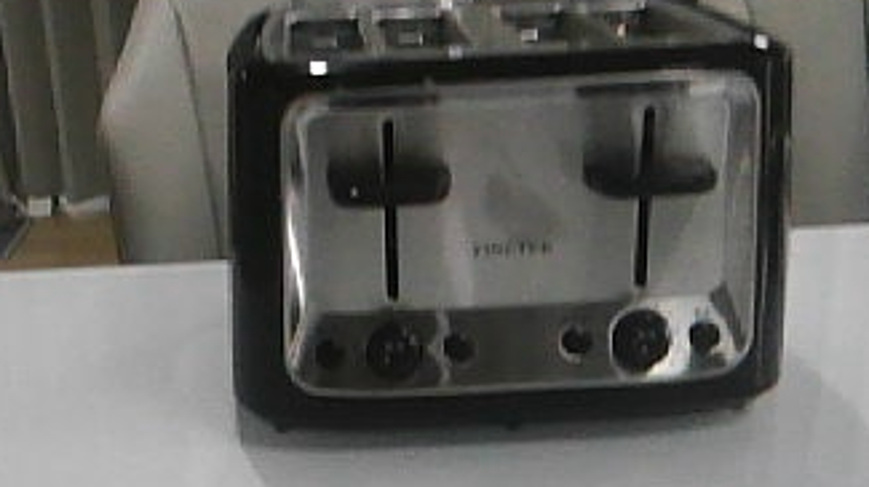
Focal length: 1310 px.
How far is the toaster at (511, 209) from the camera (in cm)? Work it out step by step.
Physical size ≈ 25.3 cm
Edges: (232, 217), (785, 203)
Apparent size = √((785 - 232)² + (217 - 203)²) = 553 px
Distance from the camera = focal length × physical size / apparent size = 1310 × 25.3 / 553 = 59.9 cm
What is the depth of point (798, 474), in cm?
58.8
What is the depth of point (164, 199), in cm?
135.5
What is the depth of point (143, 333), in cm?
79.5
